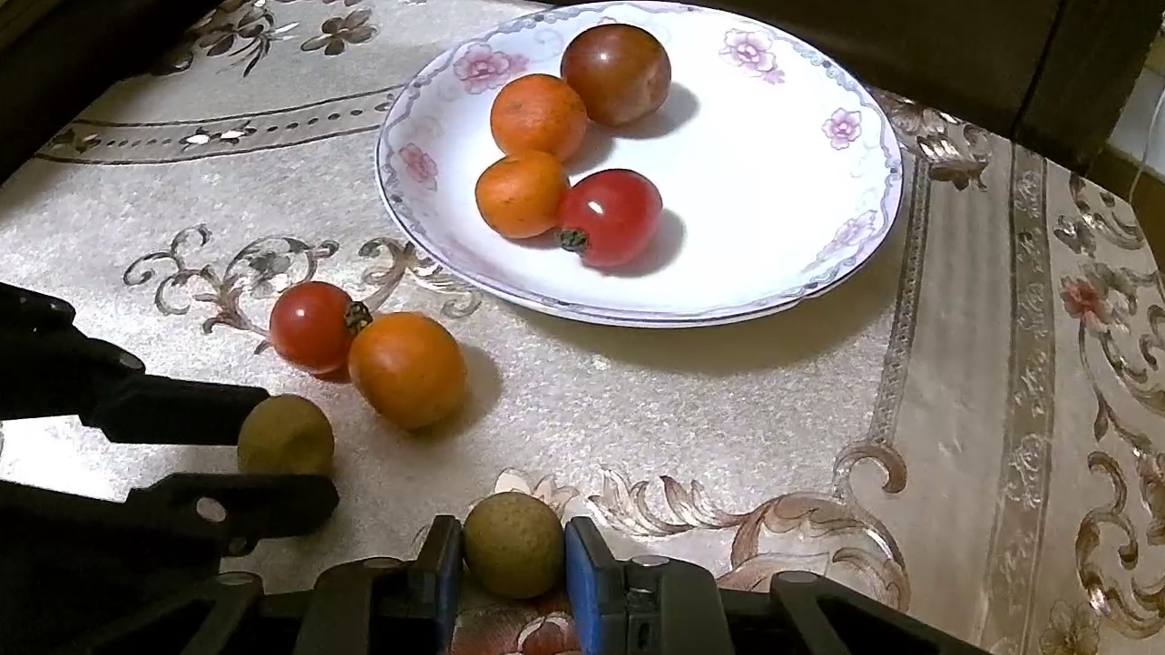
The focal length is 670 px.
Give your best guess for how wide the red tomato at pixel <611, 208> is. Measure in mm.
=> Close to 29 millimeters.
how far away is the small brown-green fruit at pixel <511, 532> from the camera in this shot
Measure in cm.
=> Close to 14.0 centimeters.
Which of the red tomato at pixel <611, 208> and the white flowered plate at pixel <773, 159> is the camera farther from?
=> I think the white flowered plate.
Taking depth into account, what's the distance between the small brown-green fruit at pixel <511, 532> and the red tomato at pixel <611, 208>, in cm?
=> Roughly 10.2 centimeters in a straight line.
